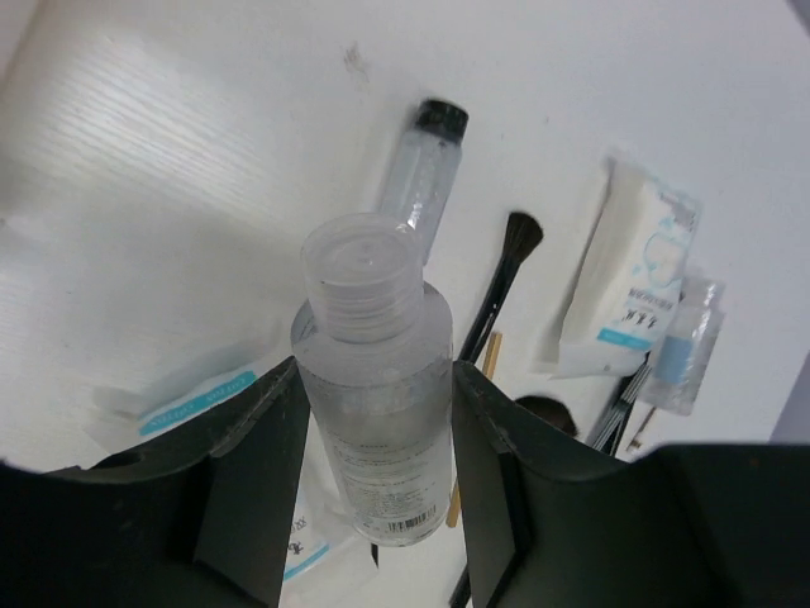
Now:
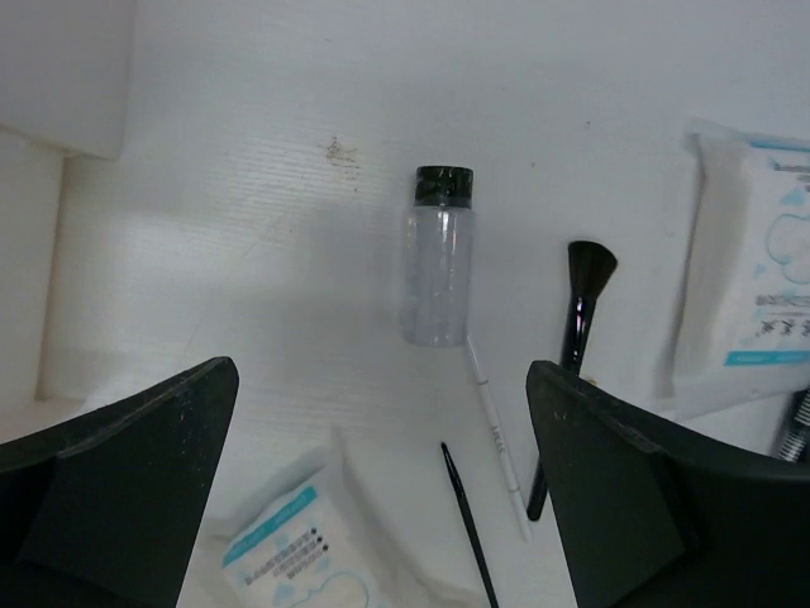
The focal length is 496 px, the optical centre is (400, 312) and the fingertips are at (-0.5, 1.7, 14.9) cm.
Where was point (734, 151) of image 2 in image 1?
[639, 176]
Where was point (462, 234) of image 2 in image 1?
[450, 168]
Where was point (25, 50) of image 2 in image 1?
out of view
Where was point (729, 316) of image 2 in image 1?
[610, 299]
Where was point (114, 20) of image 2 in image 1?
out of view
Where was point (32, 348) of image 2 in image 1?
out of view
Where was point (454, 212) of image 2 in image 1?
[450, 145]
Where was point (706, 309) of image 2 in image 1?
[594, 291]
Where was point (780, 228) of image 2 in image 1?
[654, 242]
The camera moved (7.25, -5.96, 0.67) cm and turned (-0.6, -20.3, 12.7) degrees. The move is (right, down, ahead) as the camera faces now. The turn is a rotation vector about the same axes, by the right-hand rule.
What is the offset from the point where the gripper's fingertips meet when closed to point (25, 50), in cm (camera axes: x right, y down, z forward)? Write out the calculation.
Match in image 1: out of view, so can't triangulate
Estimated depth: about 15.6 cm
Right of the camera = (x - centre x) * depth / focal length = (25 - 400) * 15.6 / 496 = -11.8 cm
Down from the camera = (y - centre y) * depth / focal length = (50 - 312) * 15.6 / 496 = -8.2 cm
Offset = (right, down, depth) - fingertips = (-11.8, -8.2, 15.6) - (-0.5, 1.7, 14.9) = (-11.3, -9.9, 0.7) cm
Would closing now pinch that exact spot? no
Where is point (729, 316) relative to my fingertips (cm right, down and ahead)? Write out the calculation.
Match in image 1: (610, 299)
Lens distortion: small
Corrected for the turn = (610, 299) rotated by (0.6, 20.3, -12.7) degrees = (853, 209)
Disparity in x = 853 - 729 = 124 px
Pixels from centre = 853 - 400 = 453 px
Depth = (focal length * move right - pixels from centre * move ahead) / disparity = (496 * 7.25 - 453 * 0.67) / 124 = (3596 - 303.51) / 124 = 3292.49 / 124 = 26.6 cm
Right of the camera: about 17.9 cm
Down from the camera: about 0.2 cm
Offset = (right, down, depth) - fingertips = (17.9, 0.2, 26.6) - (-0.5, 1.7, 14.9) = (18.4, -1.5, 11.7) cm
Would closing now pinch that exact spot? no
